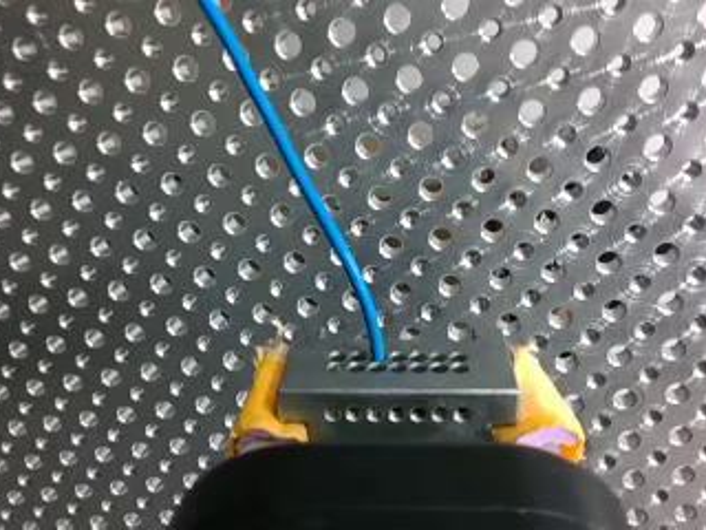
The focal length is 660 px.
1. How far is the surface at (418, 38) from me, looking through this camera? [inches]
9.1 inches.
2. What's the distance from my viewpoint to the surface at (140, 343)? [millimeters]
298 millimeters.
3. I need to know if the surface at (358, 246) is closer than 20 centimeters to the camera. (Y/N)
N.
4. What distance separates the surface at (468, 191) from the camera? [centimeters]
24.6 centimeters.
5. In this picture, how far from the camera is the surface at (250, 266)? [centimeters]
28.0 centimeters.
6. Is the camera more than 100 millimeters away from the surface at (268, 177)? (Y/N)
Y.
